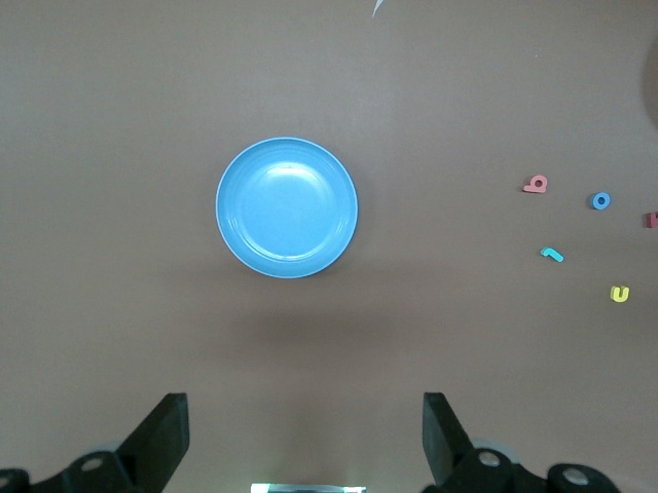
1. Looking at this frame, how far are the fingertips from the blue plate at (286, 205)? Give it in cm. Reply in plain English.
The Euclidean distance from the gripper fingertips to the blue plate at (286, 205) is 43.2 centimeters.
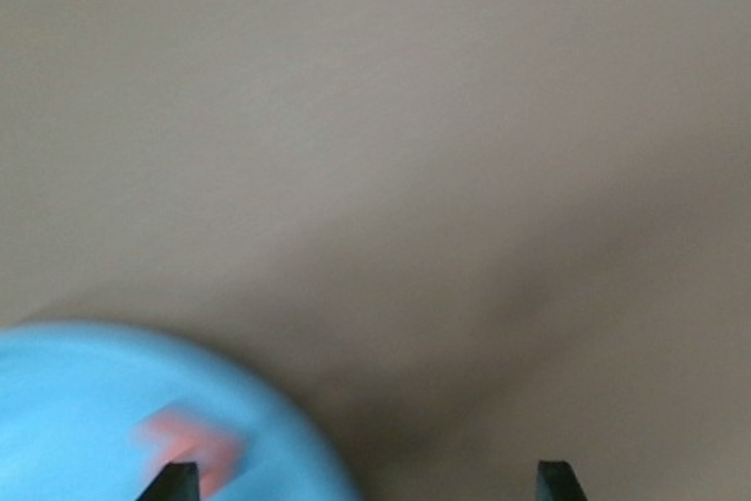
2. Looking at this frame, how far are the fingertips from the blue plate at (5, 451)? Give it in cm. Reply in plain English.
The Euclidean distance from the gripper fingertips to the blue plate at (5, 451) is 14.1 centimeters.
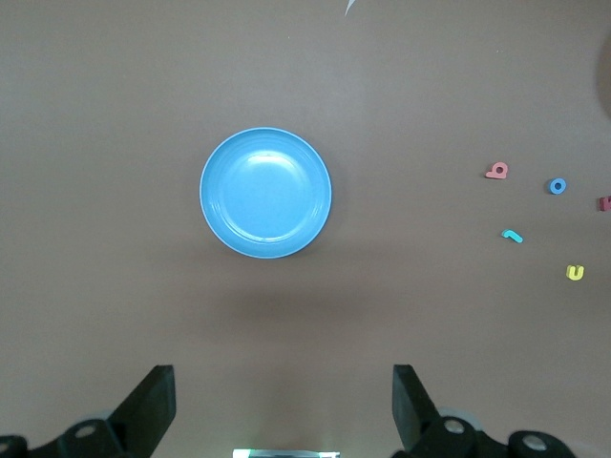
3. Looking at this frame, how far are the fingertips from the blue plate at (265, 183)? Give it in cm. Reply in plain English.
The Euclidean distance from the gripper fingertips to the blue plate at (265, 183) is 43.3 centimeters.
